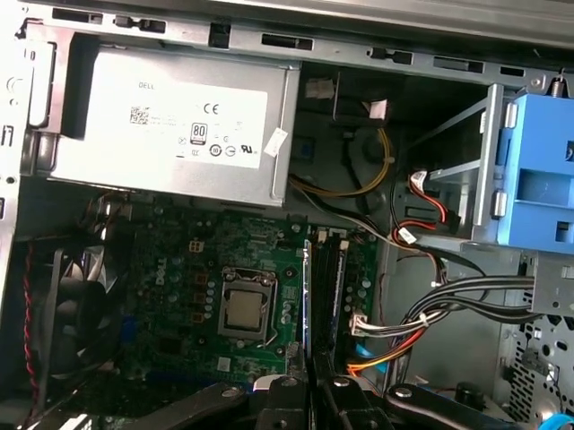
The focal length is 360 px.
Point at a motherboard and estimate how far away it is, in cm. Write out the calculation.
Pixel: (213, 305)
Endpoints: (243, 382), (256, 216)
Apparent size = √((256 − 243)² + (382 − 216)²) = 167 px
Physical size ≈ 15.9 cm
Depth = focal length × physical size ÷ apparent size = 360 × 15.9 ÷ 167 = 34.3 cm
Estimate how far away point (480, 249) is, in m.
0.21
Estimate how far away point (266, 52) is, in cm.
18.7
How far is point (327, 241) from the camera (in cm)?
33.1
